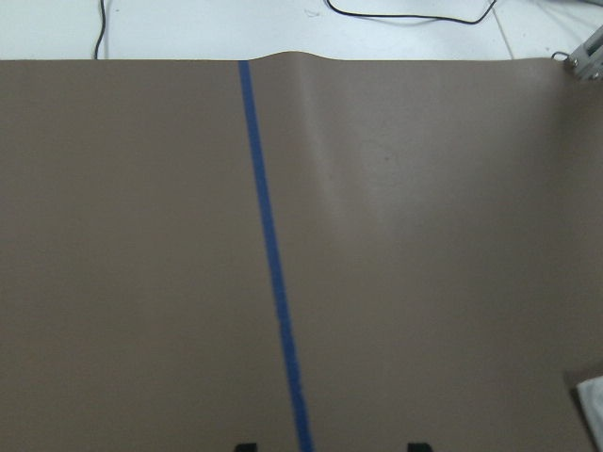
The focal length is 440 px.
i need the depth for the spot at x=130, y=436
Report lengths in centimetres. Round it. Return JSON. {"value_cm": 30}
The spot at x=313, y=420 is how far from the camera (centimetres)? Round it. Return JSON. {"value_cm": 32}
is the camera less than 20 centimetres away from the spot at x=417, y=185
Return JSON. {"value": false}
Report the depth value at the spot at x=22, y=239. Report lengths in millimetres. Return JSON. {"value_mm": 332}
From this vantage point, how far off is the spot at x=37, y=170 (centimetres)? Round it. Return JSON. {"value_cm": 35}
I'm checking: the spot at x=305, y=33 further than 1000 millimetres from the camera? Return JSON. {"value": false}
